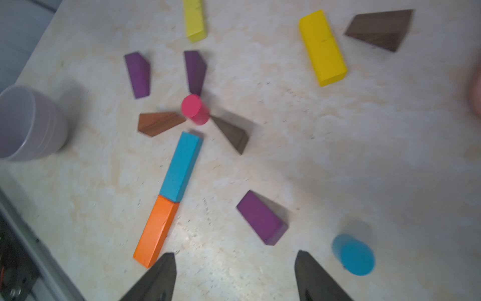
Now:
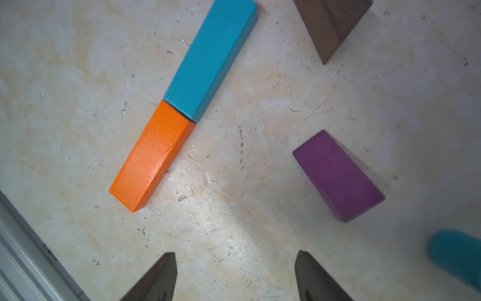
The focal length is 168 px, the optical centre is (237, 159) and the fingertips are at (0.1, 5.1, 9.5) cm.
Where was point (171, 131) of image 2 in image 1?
[165, 211]
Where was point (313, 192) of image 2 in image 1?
[253, 229]
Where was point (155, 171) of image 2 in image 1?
[158, 238]
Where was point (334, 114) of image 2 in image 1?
[253, 179]
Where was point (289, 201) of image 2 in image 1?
[241, 238]
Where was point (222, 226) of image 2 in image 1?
[204, 266]
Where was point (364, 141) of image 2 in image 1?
[274, 191]
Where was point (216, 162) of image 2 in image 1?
[194, 223]
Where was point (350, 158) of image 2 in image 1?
[265, 204]
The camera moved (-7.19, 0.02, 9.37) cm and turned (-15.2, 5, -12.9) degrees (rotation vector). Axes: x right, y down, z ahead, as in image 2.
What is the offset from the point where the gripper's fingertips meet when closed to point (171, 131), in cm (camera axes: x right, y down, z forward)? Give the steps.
Match in image 1: (165, 211)
Lens distortion: small
Corrected for the turn = (165, 211) rotated by (15.2, -5, 12.9) degrees = (145, 147)
Disparity in x = 145 − 171 = -26 px
Pixels from centre = 145 − 237 = -92 px
Depth = (focal length × move right − pixels from centre × move ahead) / disparity = (168 × (-7.19) − (-92) × 9.37) / (-26) = (-1207.92 − (-862.04)) / (-26) = -345.88 / (-26) = 13.3 cm
Right of the camera = (x − centre x) × depth / focal length = (171 − 237) × 13.3 / 168 = -5.2 cm
Down from the camera = (y − centre y) × depth / focal length = (131 − 159) × 13.3 / 168 = -2.2 cm
Offset = (right, down, depth) − fingertips = (-5.2, -2.2, 13.3) − (0.1, 5.1, 9.5) = (-5.3, -7.3, 3.8) cm
Between the fingers? no
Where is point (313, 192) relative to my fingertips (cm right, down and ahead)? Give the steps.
Match in image 1: (253, 229)
Lens distortion: small
Corrected for the turn = (253, 229) rotated by (15.2, -5, 12.9) degrees = (228, 181)
Disparity in x = 228 − 313 = -85 px
Pixels from centre = 228 − 237 = -9 px
Depth = (focal length × move right − pixels from centre × move ahead) / disparity = (168 × (-7.19) − (-9) × 9.37) / (-85) = (-1207.92 − (-84.33)) / (-85) = -1123.59 / (-85) = 13.2 cm
Right of the camera ≈ 6.0 cm
Down from the camera ≈ 2.4 cm
Offset = (right, down, depth) − fingertips = (6.0, 2.4, 13.2) − (0.1, 5.1, 9.5) = (5.9, -2.7, 3.7) cm
Between the fingers? no
